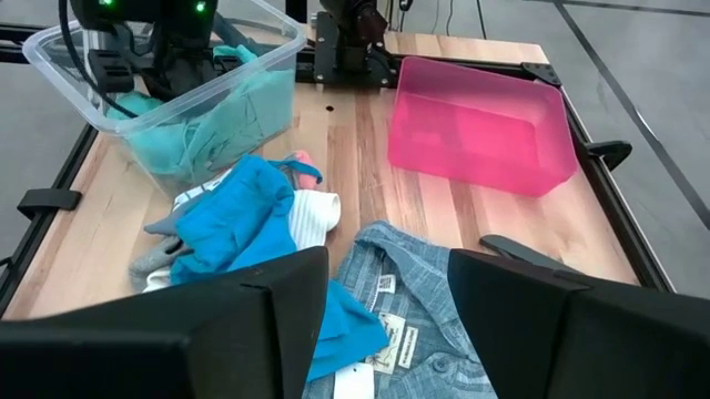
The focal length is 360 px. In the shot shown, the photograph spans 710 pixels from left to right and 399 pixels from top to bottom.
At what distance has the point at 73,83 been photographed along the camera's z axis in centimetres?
36.8

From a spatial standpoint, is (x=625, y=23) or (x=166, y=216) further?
(x=625, y=23)

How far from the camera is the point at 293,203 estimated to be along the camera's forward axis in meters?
0.416

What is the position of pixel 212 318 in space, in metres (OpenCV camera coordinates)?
(-0.018, 0.014, 0.044)

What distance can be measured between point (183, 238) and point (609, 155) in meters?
0.633

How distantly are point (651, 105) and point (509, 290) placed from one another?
314.8 cm

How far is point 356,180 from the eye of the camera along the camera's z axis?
516 millimetres

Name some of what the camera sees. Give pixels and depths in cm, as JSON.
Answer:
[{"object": "turquoise cloth", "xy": [212, 123], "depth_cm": 42.2}, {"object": "striped cloth", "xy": [416, 293], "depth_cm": 36.1}]

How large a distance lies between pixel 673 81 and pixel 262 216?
3438mm

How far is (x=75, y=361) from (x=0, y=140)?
2043 millimetres

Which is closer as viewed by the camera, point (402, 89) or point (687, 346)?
point (687, 346)

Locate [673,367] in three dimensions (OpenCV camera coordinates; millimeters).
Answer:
(40, 21, 45)

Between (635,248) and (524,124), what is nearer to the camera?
(635,248)

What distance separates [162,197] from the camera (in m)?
0.461

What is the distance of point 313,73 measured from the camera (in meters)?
0.619

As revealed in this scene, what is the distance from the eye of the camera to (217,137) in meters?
0.445

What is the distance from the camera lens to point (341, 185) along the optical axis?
50.7 centimetres

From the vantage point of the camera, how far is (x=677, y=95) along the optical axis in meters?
2.516
